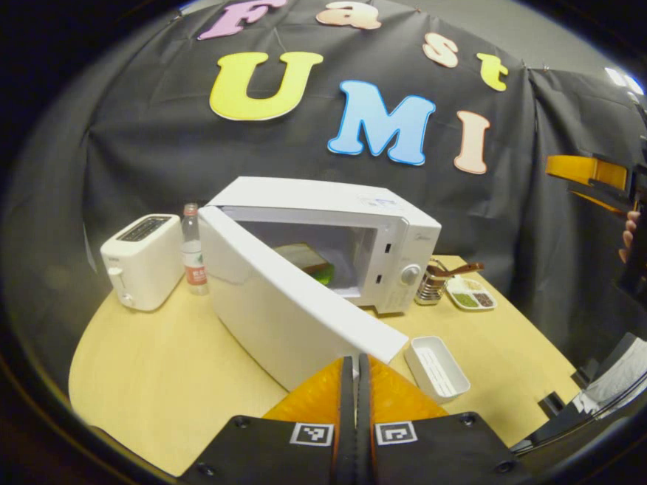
depth at the microwave seen at (324, 255)	63.3 centimetres.
lens-to-spot at pixel (228, 280) distance	29.0 centimetres.
measured depth of the spot at pixel (469, 134)	71.8 centimetres.
the spot at pixel (224, 219) distance to camera	30.9 centimetres.
nearer to lens (the spot at pixel (250, 314) / the spot at pixel (179, 153))	The spot at pixel (250, 314).
the spot at pixel (509, 386) observed depth	29.1 centimetres.
